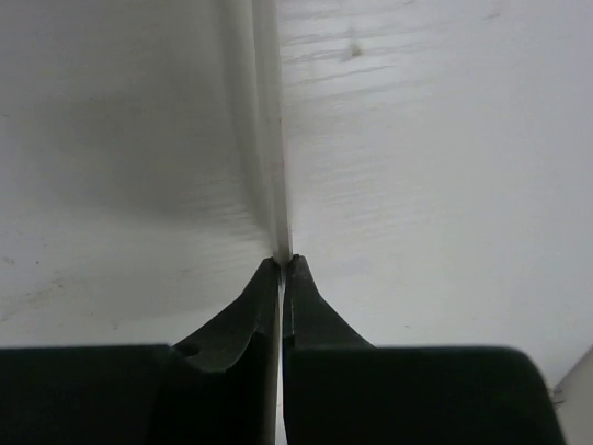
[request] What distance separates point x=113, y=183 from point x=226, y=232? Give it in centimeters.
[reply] About 4.2 centimeters, straight-line.
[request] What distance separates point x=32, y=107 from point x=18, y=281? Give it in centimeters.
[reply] About 7.4 centimeters, straight-line.
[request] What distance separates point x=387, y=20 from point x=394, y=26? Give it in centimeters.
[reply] About 0.3 centimeters, straight-line.
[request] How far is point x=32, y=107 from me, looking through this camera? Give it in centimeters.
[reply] 10.8 centimeters or so.
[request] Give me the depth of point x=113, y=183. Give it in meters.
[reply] Somewhere near 0.129 meters.
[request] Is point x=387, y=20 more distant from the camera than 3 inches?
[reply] Yes
